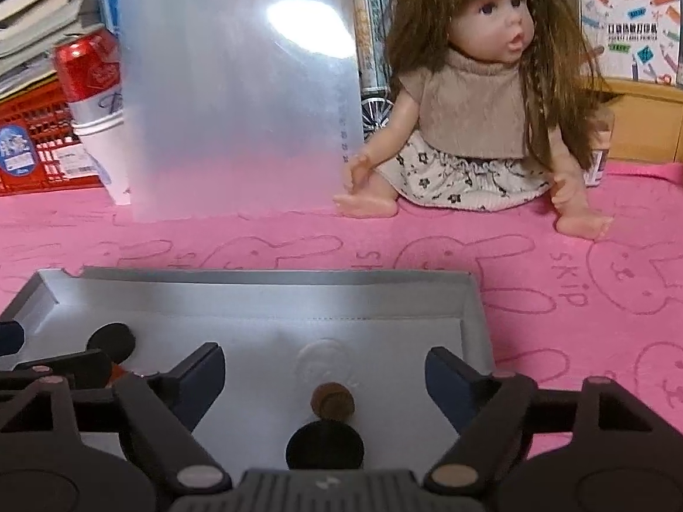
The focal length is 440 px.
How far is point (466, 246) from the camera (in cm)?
30.3
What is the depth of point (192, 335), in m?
0.251
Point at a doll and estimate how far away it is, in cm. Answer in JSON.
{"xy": [491, 120], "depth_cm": 31.3}
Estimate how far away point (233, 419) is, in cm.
20.3
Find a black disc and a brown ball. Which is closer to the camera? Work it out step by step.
Black disc: pixel (115, 339), depth ~ 24.8 cm
Brown ball: pixel (332, 403), depth ~ 19.3 cm
Comparison: 19.3 < 24.8
Answer: brown ball
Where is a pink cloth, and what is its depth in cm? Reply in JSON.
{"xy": [651, 308], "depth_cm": 22.7}
